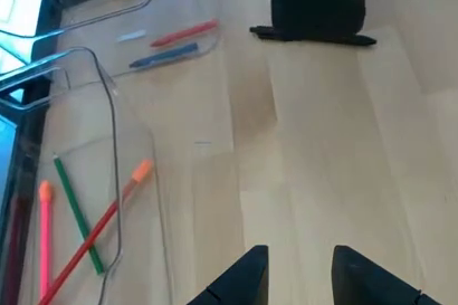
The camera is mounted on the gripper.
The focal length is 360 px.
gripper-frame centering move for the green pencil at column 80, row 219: Left by 20.6cm, then down by 8.9cm
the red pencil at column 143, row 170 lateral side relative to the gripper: Left
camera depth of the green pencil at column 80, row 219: 37.2cm
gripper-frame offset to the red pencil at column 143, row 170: Left by 14.2cm, then down by 4.3cm, then forward by 26.9cm
